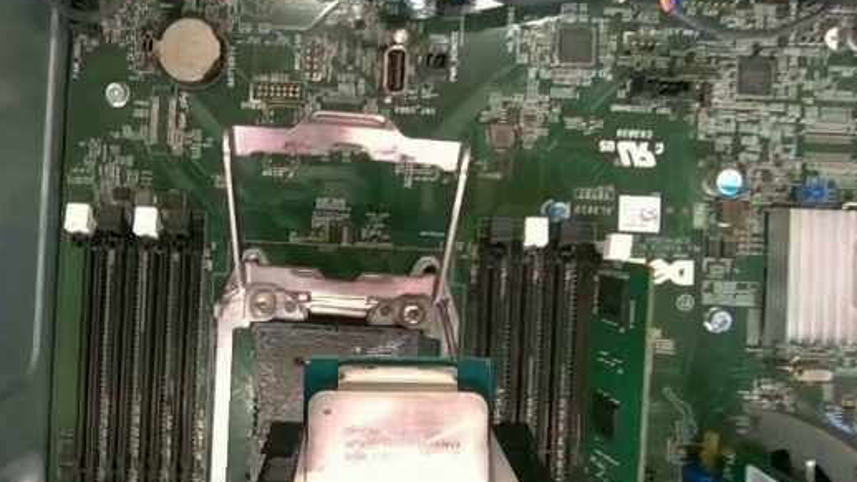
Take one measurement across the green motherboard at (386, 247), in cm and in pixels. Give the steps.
True size ≈ 22.4 cm
Edges: (62, 247), (766, 247)
Size in pixels = 766 − 62 = 704 px
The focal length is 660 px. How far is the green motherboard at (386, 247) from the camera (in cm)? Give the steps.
Distance = focal length × true size / size in pixels = 660 × 22.4 / 704 = 21.0 cm
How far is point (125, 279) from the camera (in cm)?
20.6
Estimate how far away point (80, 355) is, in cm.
20.6
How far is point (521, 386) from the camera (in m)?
0.205
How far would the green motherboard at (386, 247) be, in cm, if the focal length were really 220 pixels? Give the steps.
Distance = focal length × true size / size in pixels = 220 × 22.4 / 704 = 7.0 cm
